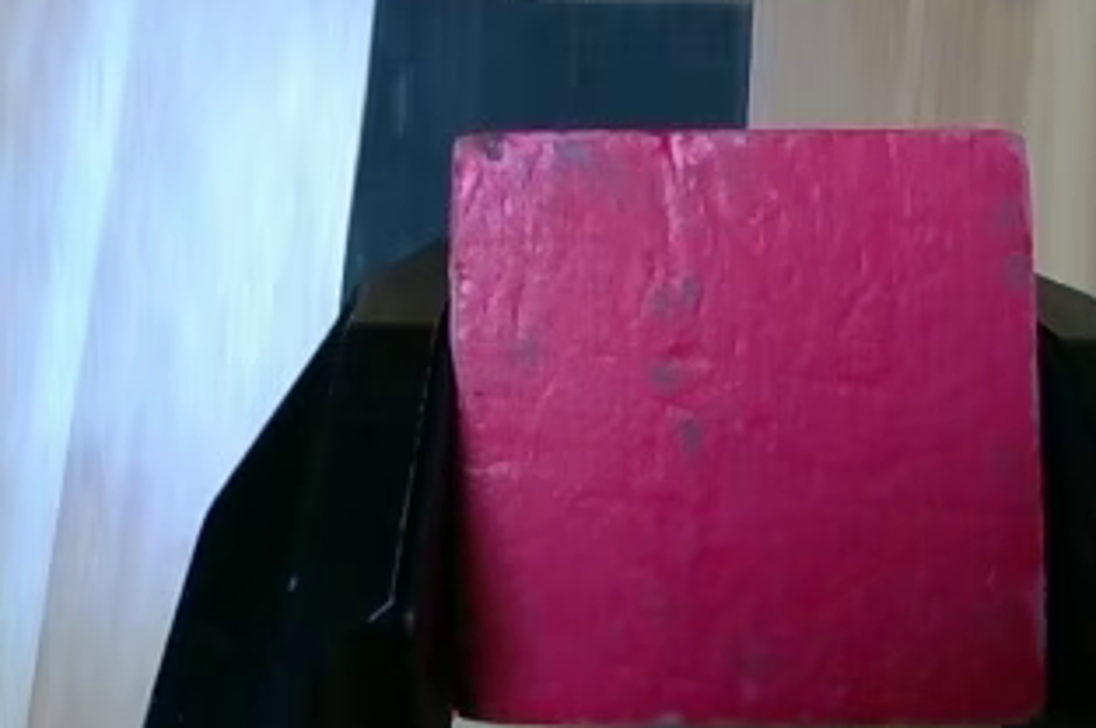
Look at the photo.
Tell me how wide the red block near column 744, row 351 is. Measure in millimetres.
Approximately 41 millimetres.
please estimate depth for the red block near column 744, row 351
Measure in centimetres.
9.8 centimetres.
